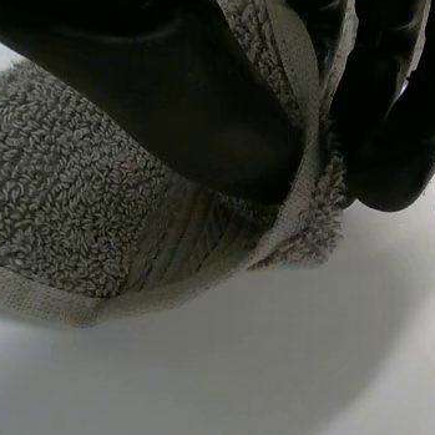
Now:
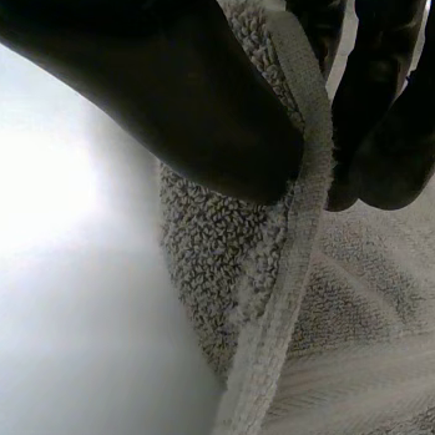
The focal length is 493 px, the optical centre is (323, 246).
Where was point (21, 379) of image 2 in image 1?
out of view
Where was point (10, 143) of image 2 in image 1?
out of view
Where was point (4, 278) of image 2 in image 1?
out of view
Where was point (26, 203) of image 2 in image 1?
out of view
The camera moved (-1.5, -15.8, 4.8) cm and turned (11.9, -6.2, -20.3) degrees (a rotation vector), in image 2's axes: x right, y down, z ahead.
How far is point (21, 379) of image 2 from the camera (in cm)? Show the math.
Same point in image 1: out of view, so can't triangulate
Depth by eye ≈ 14.8 cm
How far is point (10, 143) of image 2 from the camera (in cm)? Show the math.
Same point in image 1: out of view, so can't triangulate
Depth by eye ≈ 18.0 cm
